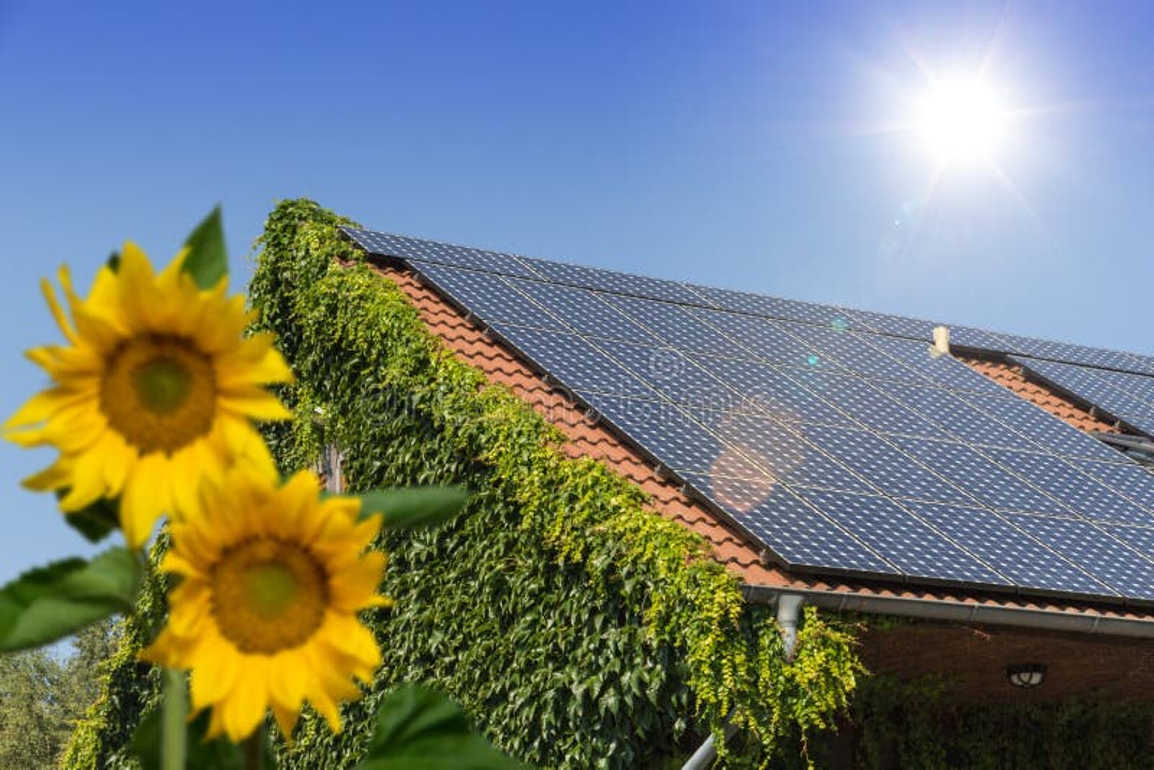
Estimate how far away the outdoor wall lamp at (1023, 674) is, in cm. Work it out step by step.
Edges: (1006, 675), (1046, 675)
Actual size ~ 34.7 cm
Size in pixels = 1046 - 1006 = 40 px
Focal length ~ 1370 px
Depth = focal length * actual size / size in pixels = 1370 * 34.7 / 40 = 1188.5 cm
